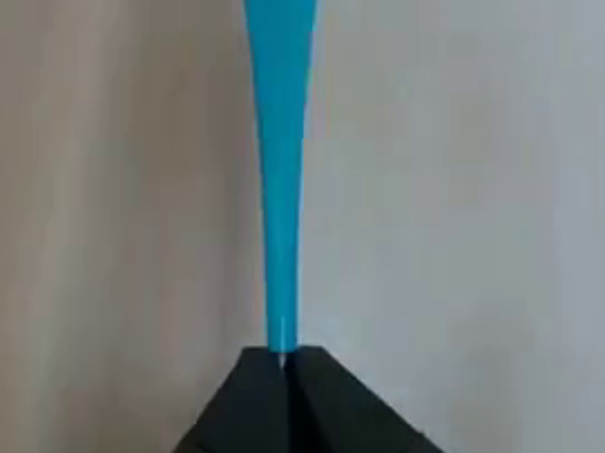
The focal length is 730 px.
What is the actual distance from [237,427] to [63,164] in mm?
80

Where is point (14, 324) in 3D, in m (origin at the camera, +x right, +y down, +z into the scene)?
(-0.052, 0.018, 0.125)

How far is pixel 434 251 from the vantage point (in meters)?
0.149

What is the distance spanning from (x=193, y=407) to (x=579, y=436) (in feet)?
0.239

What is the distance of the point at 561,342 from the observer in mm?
148

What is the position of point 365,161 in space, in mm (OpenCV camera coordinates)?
(12, -13, 152)

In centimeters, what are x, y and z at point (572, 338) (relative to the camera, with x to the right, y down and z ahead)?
(5.2, 2.2, 14.9)

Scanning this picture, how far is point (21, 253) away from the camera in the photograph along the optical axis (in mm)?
130

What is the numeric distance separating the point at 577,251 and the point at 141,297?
0.089 meters

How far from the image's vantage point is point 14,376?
12.2 cm

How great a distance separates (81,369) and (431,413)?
0.065 m

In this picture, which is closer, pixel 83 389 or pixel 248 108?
pixel 83 389

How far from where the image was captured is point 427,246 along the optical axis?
149mm

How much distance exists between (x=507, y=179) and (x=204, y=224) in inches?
2.54

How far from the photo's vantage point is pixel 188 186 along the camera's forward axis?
0.142 m

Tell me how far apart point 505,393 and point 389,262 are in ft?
0.108

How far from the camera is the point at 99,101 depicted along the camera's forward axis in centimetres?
14.4

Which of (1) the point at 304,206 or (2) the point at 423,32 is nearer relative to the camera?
(1) the point at 304,206

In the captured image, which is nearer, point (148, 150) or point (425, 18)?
point (148, 150)

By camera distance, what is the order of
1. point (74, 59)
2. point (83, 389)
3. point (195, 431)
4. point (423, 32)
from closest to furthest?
point (195, 431), point (83, 389), point (74, 59), point (423, 32)

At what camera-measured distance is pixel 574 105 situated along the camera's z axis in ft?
0.550

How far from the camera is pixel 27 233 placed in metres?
0.131

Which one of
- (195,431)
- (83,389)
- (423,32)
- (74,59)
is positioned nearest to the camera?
(195,431)
